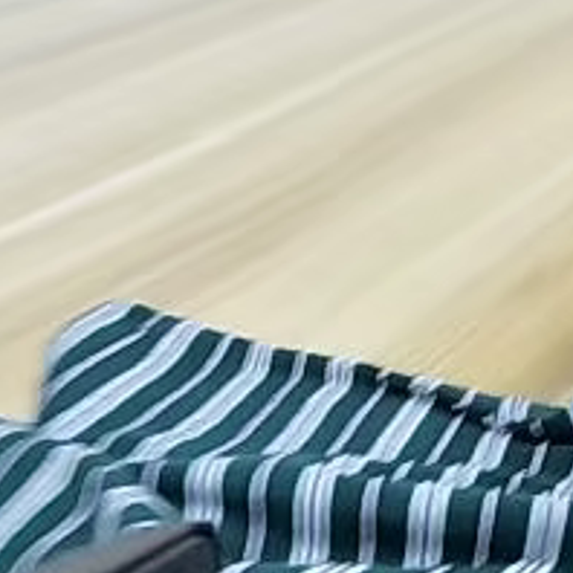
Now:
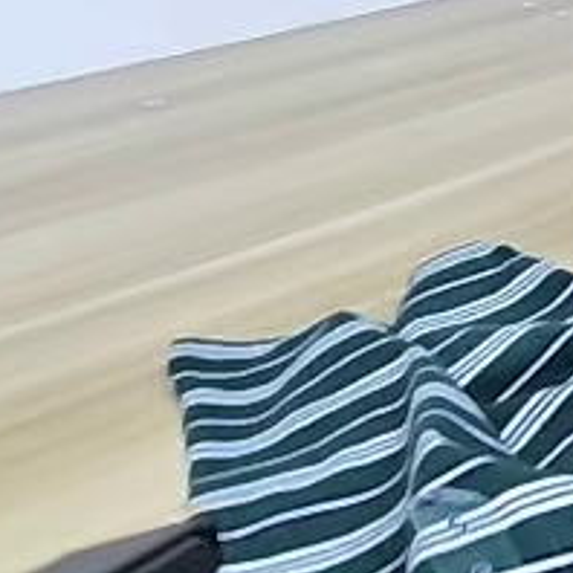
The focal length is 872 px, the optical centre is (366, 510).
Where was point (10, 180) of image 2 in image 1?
out of view
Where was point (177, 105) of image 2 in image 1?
out of view
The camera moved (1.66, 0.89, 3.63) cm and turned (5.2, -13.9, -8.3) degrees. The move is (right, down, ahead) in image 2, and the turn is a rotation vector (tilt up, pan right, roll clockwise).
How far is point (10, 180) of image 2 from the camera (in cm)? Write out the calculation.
Match in image 1: out of view, so can't triangulate
Estimated depth: about 54.9 cm
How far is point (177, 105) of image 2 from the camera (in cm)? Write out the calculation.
Match in image 1: out of view, so can't triangulate
Estimated depth: about 65.2 cm
